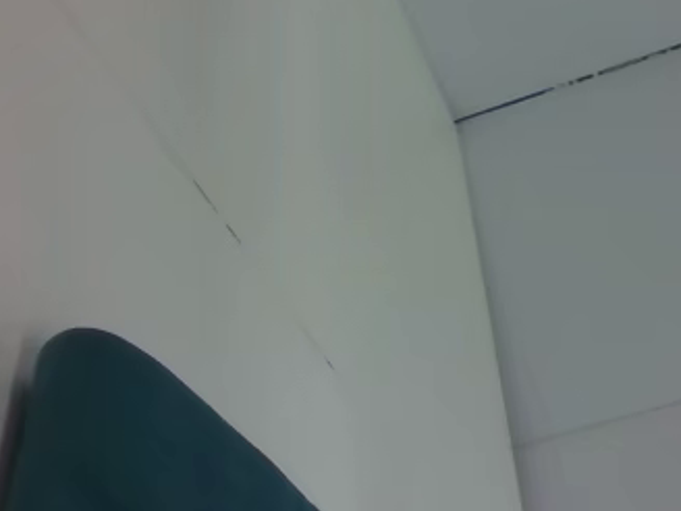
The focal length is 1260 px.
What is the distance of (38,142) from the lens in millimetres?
395

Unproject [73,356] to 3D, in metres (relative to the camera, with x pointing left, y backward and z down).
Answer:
(0.073, -0.349, 0.028)

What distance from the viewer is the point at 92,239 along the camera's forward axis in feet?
1.347

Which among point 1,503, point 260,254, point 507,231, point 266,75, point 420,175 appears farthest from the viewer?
point 507,231

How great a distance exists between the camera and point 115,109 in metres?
0.460

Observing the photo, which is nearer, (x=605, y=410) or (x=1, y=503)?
(x=1, y=503)

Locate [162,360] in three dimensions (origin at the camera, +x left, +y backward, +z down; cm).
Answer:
(6.0, -43.2, 3.6)

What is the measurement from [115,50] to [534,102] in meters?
0.859

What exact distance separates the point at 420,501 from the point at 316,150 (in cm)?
21.1

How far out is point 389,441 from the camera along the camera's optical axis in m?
0.699

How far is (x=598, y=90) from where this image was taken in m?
1.261

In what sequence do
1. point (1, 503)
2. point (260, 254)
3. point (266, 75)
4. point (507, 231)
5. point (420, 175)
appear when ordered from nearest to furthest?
point (1, 503) < point (260, 254) < point (266, 75) < point (420, 175) < point (507, 231)

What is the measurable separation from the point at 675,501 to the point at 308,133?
49.3 cm

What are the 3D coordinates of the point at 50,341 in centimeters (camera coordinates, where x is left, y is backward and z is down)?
(7.9, -34.9, 2.4)

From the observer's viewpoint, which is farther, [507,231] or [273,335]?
[507,231]

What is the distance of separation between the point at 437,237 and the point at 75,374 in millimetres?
705

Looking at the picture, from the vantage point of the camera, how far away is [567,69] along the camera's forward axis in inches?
49.87

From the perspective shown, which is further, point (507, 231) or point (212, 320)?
point (507, 231)

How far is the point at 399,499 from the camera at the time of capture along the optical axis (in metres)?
0.683

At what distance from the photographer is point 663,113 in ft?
3.992

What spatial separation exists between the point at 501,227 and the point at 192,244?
765 mm

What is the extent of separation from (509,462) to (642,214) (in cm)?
27.2

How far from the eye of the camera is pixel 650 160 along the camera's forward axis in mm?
1196
